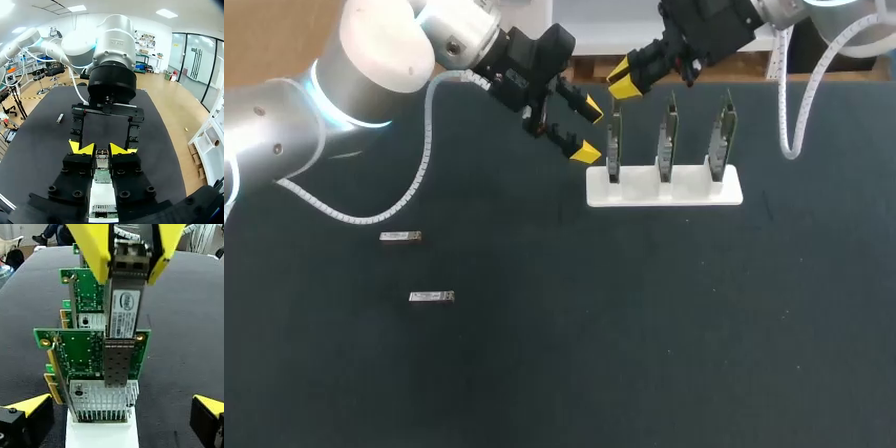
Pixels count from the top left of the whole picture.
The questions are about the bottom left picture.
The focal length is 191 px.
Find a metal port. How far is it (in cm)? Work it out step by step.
Location: (117, 369)
Endpoints: (103, 361), (130, 362)
Span in the image = sqrt((130 - 103)**2 + (362 - 361)**2) = 27 px
Physical span ~ 1.4 cm
Distance = focal length * physical span / span in the image = 191 * 1.4 / 27 = 9.9 cm
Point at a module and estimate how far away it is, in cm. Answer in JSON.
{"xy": [121, 308], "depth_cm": 8.2}
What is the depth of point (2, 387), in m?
0.218
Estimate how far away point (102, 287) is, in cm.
16.8
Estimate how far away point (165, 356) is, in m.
0.284
